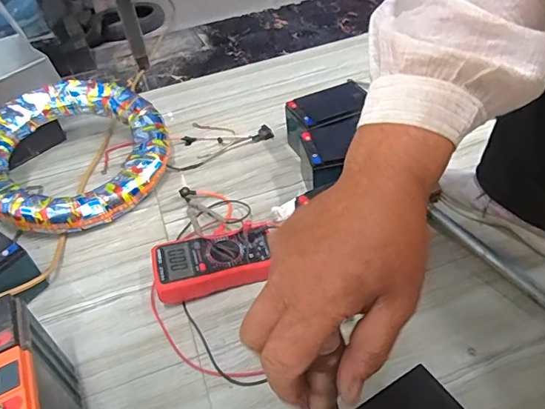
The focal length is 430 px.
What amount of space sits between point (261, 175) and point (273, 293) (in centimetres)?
64.8

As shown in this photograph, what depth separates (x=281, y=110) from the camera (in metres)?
1.046

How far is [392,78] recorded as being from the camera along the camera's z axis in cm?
26.6

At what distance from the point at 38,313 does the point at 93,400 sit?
197 millimetres

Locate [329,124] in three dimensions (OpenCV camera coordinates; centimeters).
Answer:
(10.7, -14.9, 81.0)

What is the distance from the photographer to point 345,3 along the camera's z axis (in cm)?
155.9

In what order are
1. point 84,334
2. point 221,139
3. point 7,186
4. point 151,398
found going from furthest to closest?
point 221,139, point 7,186, point 84,334, point 151,398

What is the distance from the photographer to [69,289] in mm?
704

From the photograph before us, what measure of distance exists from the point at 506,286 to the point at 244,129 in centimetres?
61.8

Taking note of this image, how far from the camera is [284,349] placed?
216mm

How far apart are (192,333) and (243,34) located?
43.53 inches

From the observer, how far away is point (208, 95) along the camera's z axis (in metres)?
1.149

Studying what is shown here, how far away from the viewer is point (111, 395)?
1.851 feet

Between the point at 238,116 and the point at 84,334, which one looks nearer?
the point at 84,334

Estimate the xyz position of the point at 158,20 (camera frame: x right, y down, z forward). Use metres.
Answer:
(-0.564, -0.912, 2.115)

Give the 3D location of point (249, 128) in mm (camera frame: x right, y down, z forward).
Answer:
(-55, -177, 1003)

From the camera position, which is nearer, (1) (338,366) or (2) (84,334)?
(1) (338,366)

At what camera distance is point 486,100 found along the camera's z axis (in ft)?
0.879

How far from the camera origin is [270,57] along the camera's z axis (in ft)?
4.187

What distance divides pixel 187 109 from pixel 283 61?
34.3 centimetres

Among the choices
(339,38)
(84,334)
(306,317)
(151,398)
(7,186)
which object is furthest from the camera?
(339,38)

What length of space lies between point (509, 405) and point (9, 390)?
0.538m

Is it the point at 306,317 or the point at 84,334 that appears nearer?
the point at 306,317
